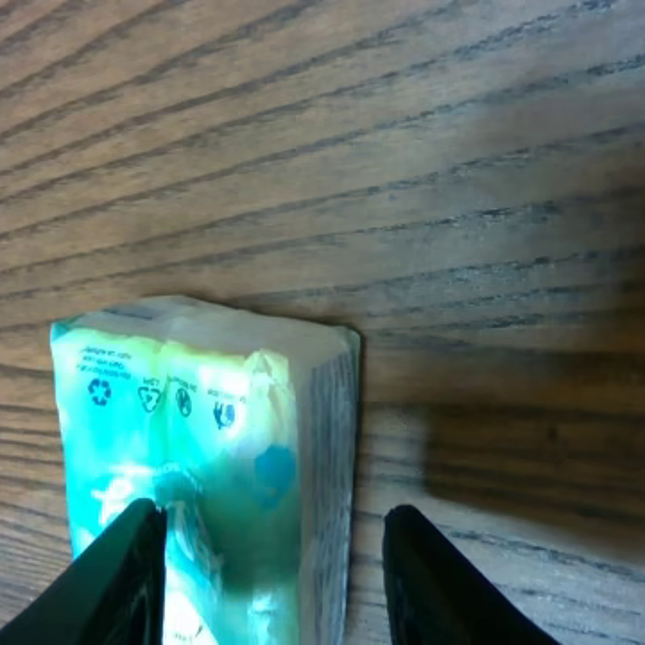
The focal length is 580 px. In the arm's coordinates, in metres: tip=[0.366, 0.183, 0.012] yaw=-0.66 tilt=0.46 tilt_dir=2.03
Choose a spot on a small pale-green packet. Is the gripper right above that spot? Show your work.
Small pale-green packet: at (210, 391)
Spot straight below the gripper: (289, 533)
Gap right in the image ~ -0.010 m
Gap up in the image ~ 0.025 m
Image right, in the arm's axes = (cos(yaw), sin(yaw)) = (cos(-0.66), sin(-0.66)) = (0.790, -0.613)
Image up, in the arm's axes = (-sin(yaw), cos(yaw)) = (0.613, 0.790)
Move = gap right * image right + gap up * image up = -0.010 * (0.790, -0.613) + 0.025 * (0.613, 0.790) = (0.007, 0.026) m
Goal = tip + move = (0.366, 0.183) + (0.007, 0.026) = (0.373, 0.209) m
Length of the move = sqrt(0.007**2 + 0.026**2) = 0.027 m
Lined up (within 0.02 m)? 0.027 >= 0.02, so no
